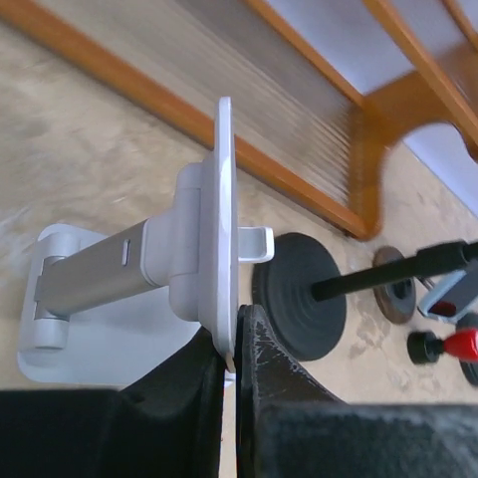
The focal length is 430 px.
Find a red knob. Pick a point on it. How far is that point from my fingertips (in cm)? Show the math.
Where the fingertips would meet: pixel (240, 315), depth ~ 14.8 cm
Red knob: pixel (466, 343), depth ~ 45.8 cm
Forward = object depth - fingertip depth = 45.8 - 14.8 = 31.0 cm
Right of the fingertips ~ 22.7 cm
Down from the fingertips ~ 8.2 cm
Straight-line distance = sqrt(forward**2 + right**2 + down**2) = sqrt(31.0**2 + 22.7**2 + 8.2**2) = 39.3 cm
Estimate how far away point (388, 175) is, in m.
0.575
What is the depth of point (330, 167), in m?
0.469
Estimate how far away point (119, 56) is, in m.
0.303
